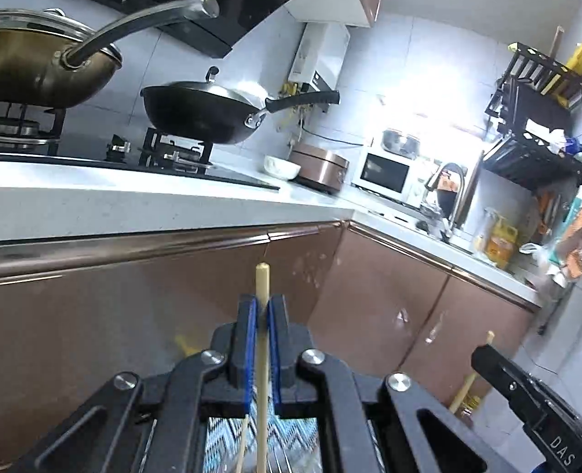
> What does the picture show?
A gripper holds a thin wooden stick in a kitchen with brown cabinets, a pale counter, pans on a stove and a microwave.
> What's the z-distance of the white counter seen at x=84, y=204 from the camera (millimeters)?
around 186 mm
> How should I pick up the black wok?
By its long handle, keeping it level.
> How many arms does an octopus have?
Eight arms.
> I need the actual distance from the white counter seen at x=84, y=204 to the point seen at x=203, y=112, not the on-screen one. [millimeters]
around 418 mm
> what depth is the spot at x=107, y=374 at
[millimeters]
around 278 mm
> how much farther is the point seen at x=203, y=112 compared to the brown cabinet fronts seen at x=84, y=332
[millimeters]
around 301 mm
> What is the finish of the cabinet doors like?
They have a smooth, glossy brown finish.
